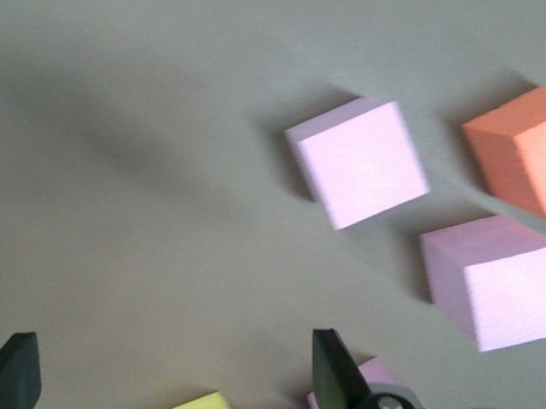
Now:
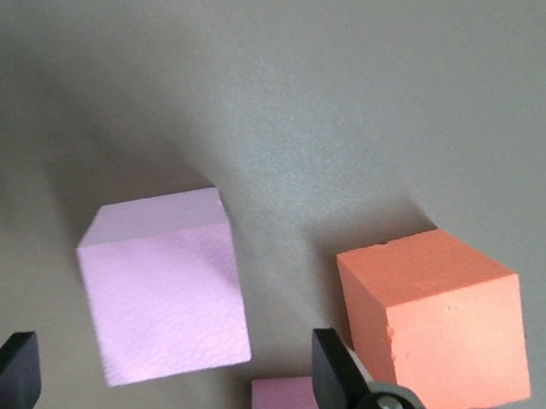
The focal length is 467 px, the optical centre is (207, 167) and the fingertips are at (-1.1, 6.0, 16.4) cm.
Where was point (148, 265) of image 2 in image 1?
[346, 142]
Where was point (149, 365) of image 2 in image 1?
[360, 209]
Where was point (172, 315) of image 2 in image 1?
[368, 173]
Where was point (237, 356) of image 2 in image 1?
[417, 191]
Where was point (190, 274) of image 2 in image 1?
[373, 142]
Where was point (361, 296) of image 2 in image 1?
[489, 143]
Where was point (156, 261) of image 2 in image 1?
[350, 139]
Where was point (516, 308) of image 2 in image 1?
out of view
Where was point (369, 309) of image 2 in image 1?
[499, 148]
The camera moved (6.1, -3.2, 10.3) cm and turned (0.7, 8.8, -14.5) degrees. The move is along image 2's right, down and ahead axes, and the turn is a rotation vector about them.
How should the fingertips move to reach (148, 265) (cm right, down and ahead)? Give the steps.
In image 1: (346, 142)
Lens distortion: small
Corrected for the turn = (346, 142) rotated by (-0.7, -8.8, 14.5) degrees = (273, 174)
Parallax in x = 273 − 148 = 125 px
Pixels from centre = 273 − 207 = 66 px
Depth = (focal length × move right − pixels from centre × move ahead) / parallax = (467 × 6.1 − 66 × 10.3) / 125 = (2848.7 − 679.8) / 125 = 2168.9 / 125 = 17.4 cm
Right of the camera = (x − centre x) × depth / focal length = (148 − 207) × 17.4 / 467 = -2.2 cm
Down from the camera = (y − centre y) × depth / focal length = (265 − 167) × 17.4 / 467 = 3.7 cm
From the fingertips = (right, down, depth) − fingertips = (-2.2, 3.7, 17.4) − (-1.1, 6.0, 16.4) = (-1.1, -2.3, 1.0) cm
Between the fingers? no
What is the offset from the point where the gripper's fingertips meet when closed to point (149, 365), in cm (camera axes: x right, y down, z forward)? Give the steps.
In image 1: (360, 209)
Lens distortion: small
Corrected for the turn = (360, 209) rotated by (-0.7, -8.8, 14.5) degrees = (269, 240)
Parallax in y = 240 − 365 = -125 px
Pixels from centre = 240 − 167 = 73 px
Depth = (focal length × move down − pixels from centre × move ahead) / parallax = (467 × (-3.2) − 73 × 10.3) / (-125) = (-1494.4 − 751.9) / (-125) = -2246.3 / (-125) = 18.0 cm
Right of the camera = (x − centre x) × depth / focal length = (149 − 207) × 18.0 / 467 = -2.2 cm
Down from the camera = (y − centre y) × depth / focal length = (365 − 167) × 18.0 / 467 = 7.6 cm
From the fingertips = (right, down, depth) − fingertips = (-2.2, 7.6, 18.0) − (-1.1, 6.0, 16.4) = (-1.1, 1.6, 1.6) cm
Between the fingers? maybe
